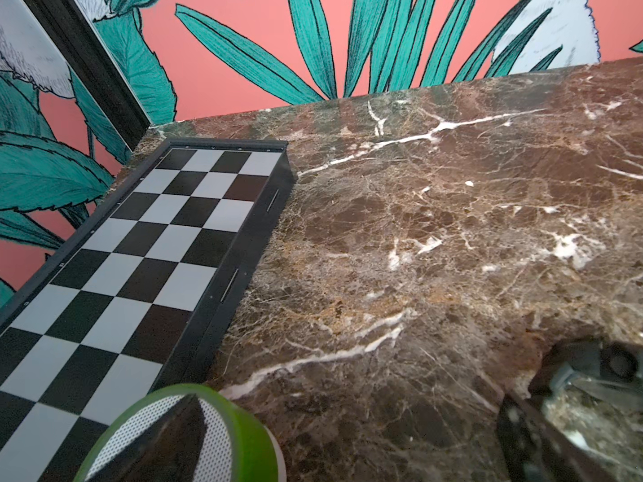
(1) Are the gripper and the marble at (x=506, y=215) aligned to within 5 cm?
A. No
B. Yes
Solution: A
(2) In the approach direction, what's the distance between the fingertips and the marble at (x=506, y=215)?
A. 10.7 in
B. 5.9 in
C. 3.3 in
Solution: B
